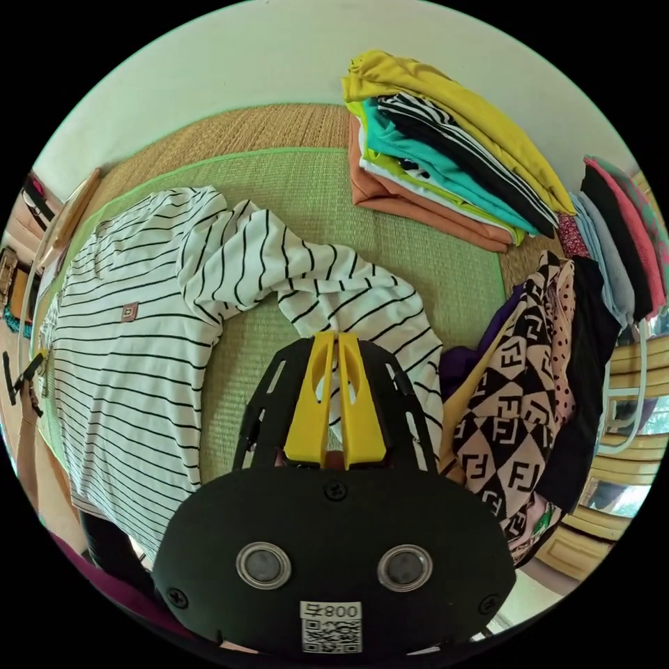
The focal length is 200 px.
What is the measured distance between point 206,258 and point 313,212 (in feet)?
0.452

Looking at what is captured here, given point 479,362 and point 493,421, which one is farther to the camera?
point 479,362

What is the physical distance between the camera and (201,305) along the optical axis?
171 millimetres

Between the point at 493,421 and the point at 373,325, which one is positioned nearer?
the point at 493,421

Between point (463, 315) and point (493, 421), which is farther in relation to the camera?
point (463, 315)

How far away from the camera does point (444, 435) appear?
0.490 feet

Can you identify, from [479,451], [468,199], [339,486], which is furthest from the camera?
[468,199]

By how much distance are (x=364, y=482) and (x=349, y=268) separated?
17.3 centimetres

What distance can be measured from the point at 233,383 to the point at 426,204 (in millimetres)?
302

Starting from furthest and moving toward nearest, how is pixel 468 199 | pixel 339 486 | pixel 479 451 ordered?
pixel 468 199
pixel 479 451
pixel 339 486

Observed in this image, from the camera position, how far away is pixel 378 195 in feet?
0.646

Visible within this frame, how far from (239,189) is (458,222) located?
12.06 inches

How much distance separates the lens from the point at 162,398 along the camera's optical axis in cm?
16.5

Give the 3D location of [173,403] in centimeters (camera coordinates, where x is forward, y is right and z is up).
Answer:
(16.3, -17.6, -7.0)

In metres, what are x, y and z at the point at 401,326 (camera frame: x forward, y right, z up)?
(0.183, 0.065, 0.012)

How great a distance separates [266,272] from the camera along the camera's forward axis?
16.8cm

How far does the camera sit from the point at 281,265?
0.168 metres

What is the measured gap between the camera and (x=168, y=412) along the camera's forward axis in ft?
0.532

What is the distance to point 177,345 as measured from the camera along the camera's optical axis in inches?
6.67

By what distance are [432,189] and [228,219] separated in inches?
9.43

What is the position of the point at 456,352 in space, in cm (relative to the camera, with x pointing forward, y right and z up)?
(19.0, 13.4, -1.5)

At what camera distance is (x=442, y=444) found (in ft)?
0.486

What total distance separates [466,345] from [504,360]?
0.064 m
